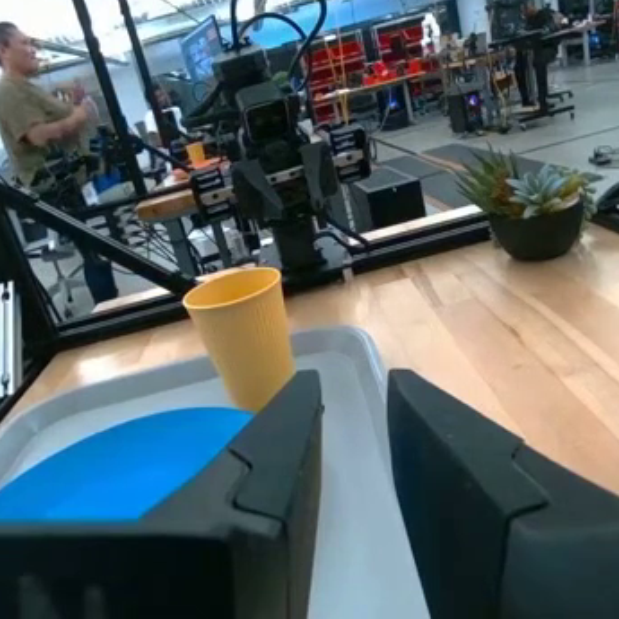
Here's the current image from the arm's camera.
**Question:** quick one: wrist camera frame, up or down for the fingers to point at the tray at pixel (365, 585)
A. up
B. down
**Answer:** B. down

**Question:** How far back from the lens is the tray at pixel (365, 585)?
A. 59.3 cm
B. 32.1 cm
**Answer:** B. 32.1 cm

